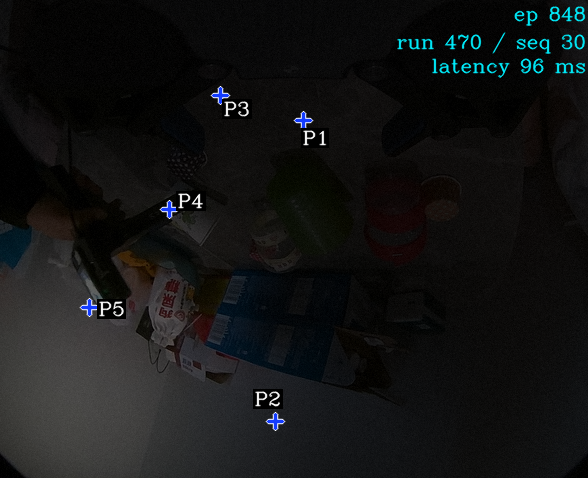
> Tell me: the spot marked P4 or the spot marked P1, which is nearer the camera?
Depth-wise, of the spot marked P4 and the spot marked P1, the nearer is the spot marked P1.
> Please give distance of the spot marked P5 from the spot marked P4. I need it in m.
The actual distance between the spot marked P5 and the spot marked P4 is close to 0.79 meters.
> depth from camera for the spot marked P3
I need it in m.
The spot marked P3 sits 0.23 meters from the camera.
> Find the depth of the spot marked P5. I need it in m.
The spot marked P5 lies at roughly 0.72 meters from the camera.
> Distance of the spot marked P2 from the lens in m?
The camera sees the spot marked P2 at a depth of 0.59 meters.
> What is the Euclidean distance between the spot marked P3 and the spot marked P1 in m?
The actual distance between the spot marked P3 and the spot marked P1 is close to 0.08 meters.
